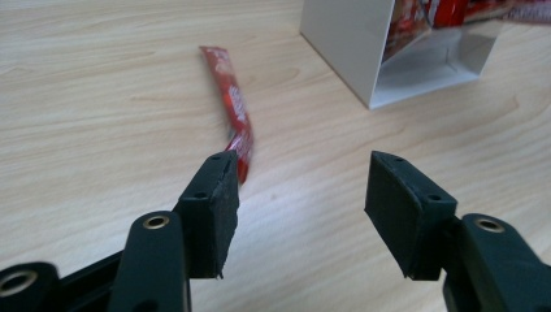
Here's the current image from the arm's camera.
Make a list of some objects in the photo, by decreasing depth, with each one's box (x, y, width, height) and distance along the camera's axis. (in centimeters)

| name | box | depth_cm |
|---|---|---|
| red snack stick packet | [200, 47, 53, 136] | 23.4 |
| white cardboard box | [300, 0, 200, 109] | 22.8 |

